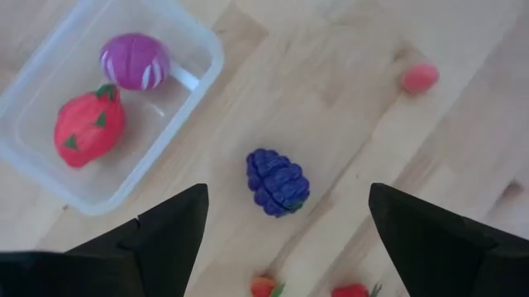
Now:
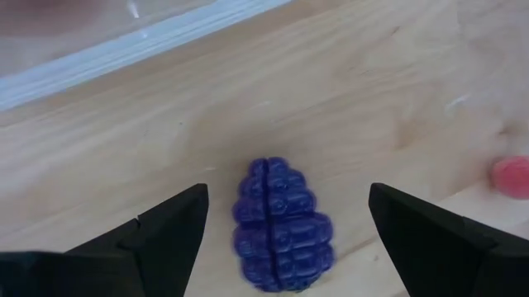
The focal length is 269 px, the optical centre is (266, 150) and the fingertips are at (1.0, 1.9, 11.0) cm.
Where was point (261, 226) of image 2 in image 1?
[260, 184]
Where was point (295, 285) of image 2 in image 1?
[288, 202]
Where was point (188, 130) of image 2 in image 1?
[210, 159]
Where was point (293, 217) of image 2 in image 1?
[273, 172]
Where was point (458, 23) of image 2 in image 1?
[323, 18]
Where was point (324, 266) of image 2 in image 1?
[302, 188]
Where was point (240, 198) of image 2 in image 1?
[248, 178]
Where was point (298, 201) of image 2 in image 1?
[274, 164]
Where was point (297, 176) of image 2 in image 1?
[271, 152]
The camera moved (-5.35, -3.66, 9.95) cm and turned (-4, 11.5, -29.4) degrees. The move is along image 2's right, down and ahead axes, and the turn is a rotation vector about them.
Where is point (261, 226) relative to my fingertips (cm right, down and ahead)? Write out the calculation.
In image 1: (260, 184)
Lens distortion: small
Corrected for the turn = (260, 184) rotated by (4, -11.5, 29.4) degrees = (196, 145)
Shift in y = 145 - 226 = -81 px
Pixels from centre = 145 - 150 = -5 px
Depth = (focal length * move down - pixels from centre * move ahead) / shift = (269 * (-3.66) - (-5) * 9.95) / (-81) = (-984.54 - (-49.75)) / (-81) = -934.79 / (-81) = 11.5 cm
Right of the camera = (x - centre x) * depth / focal length = (261 - 266) * 11.5 / 269 = -0.2 cm
Down from the camera = (y - centre y) * depth / focal length = (226 - 150) * 11.5 / 269 = 3.2 cm
From the fingertips = (right, down, depth) - fingertips = (-0.2, 3.2, 11.5) - (1.0, 1.9, 11.0) = (-1.2, 1.3, 0.5) cm
Is that point where the fingertips would close? maybe
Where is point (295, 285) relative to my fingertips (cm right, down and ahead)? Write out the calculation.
In image 1: (288, 202)
Lens distortion: small
Corrected for the turn = (288, 202) rotated by (4, -11.5, 29.4) degrees = (212, 174)
Shift in y = 174 - 285 = -111 px
Pixels from centre = 174 - 150 = 24 px
Depth = (focal length * move down - pixels from centre * move ahead) / shift = (269 * (-3.66) - 24 * 9.95) / (-111) = (-984.54 - 238.8) / (-111) = -1223.34 / (-111) = 11.0 cm
Right of the camera = (x - centre x) * depth / focal length = (295 - 266) * 11.0 / 269 = 1.2 cm
Down from the camera = (y - centre y) * depth / focal length = (285 - 150) * 11.0 / 269 = 5.5 cm
From the fingertips = (right, down, depth) - fingertips = (1.2, 5.5, 11.0) - (1.0, 1.9, 11.0) = (0.2, 3.6, 0.0) cm
Is that point where the fingertips would close? no
